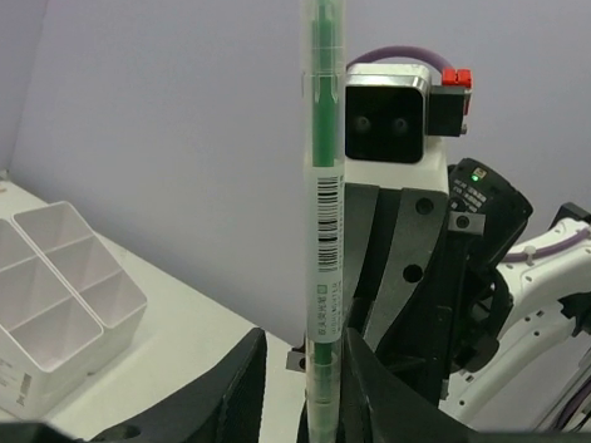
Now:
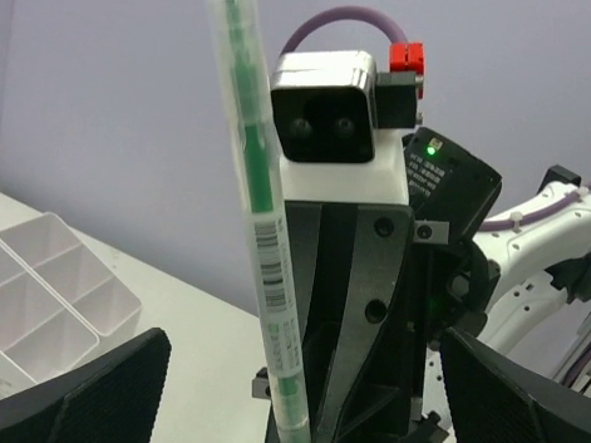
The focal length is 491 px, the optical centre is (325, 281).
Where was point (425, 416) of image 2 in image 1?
hidden
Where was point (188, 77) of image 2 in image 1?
[212, 84]
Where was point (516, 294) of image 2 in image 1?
[527, 319]
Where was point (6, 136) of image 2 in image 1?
[26, 128]
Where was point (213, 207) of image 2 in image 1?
[224, 214]
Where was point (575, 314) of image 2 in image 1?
[578, 346]
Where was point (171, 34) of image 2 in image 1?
[199, 42]
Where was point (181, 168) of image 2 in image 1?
[196, 173]
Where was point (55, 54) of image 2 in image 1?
[83, 53]
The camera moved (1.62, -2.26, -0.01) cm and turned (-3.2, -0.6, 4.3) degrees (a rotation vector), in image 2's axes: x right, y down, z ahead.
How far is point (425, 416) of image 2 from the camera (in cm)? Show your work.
In image 1: hidden, so can't triangulate
Depth ~ 51.4 cm
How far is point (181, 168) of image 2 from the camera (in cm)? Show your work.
In image 1: (196, 173)
Lens distortion: small
Without the rotation = (196, 173) rotated by (3.2, 0.6, -4.3) degrees = (191, 154)
Disparity in y = 154 - 168 = -14 px
Pixels from centre = 154 - 281 = -127 px
Depth = (focal length * move down - pixels from centre * move ahead) / disparity = (491 * (-2.26) - (-127) * (-0.01)) / (-14) = (-1109.66 - 1.27) / (-14) = -1110.93 / (-14) = 79.4 cm
